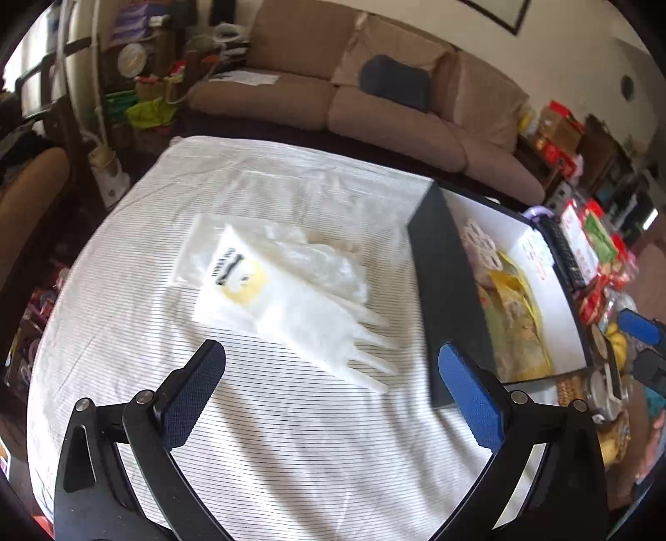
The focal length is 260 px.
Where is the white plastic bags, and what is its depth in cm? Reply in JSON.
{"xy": [291, 291], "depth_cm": 27.5}
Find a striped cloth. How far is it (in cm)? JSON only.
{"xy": [291, 437], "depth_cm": 22.1}
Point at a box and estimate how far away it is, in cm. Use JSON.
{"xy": [450, 291], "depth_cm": 29.5}
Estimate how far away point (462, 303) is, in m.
0.266
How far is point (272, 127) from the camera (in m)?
0.902
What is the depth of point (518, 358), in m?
0.300
